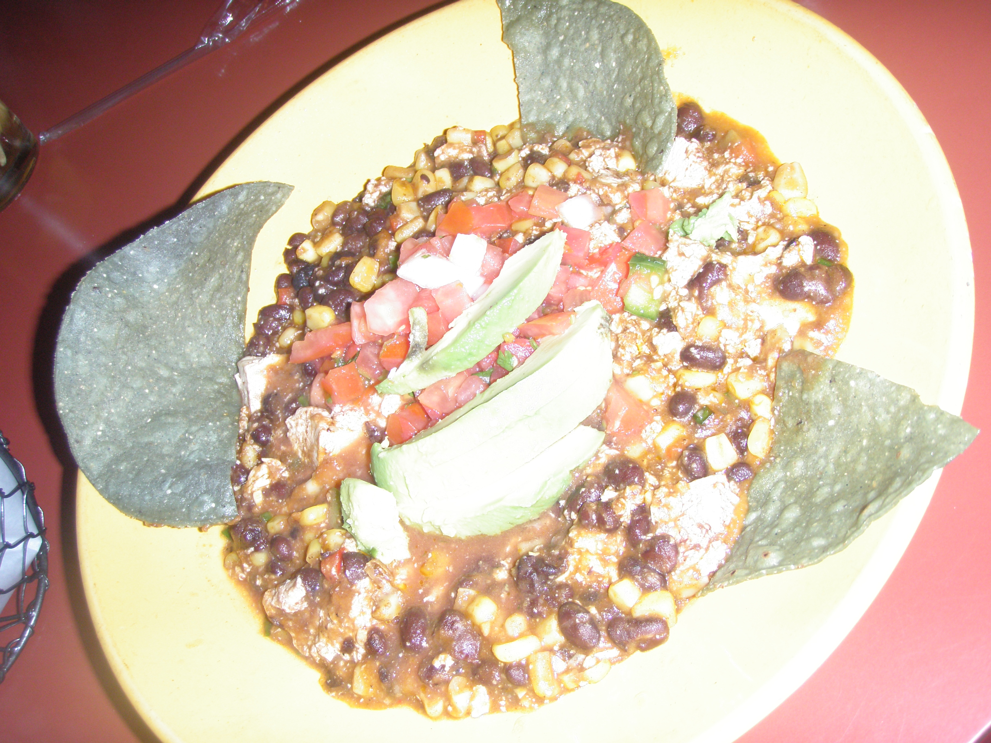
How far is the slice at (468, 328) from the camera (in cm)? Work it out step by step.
Edges: (394, 394), (563, 232)
True size ≈ 6.9 cm
Size in pixels = √((563 − 394)² + (394 − 232)²) = 234 px
Focal length ≈ 1090 px
Distance from the camera = focal length × true size / size in pixels = 1090 × 6.9 / 234 = 32.1 cm
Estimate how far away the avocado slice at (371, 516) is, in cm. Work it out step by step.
Edges: (358, 479), (385, 563)
True size ≈ 2.4 cm
Size in pixels = √((385 − 358)² + (563 − 479)²) = 88 px
Distance from the camera = focal length × true size / size in pixels = 1090 × 2.4 / 88 = 29.7 cm
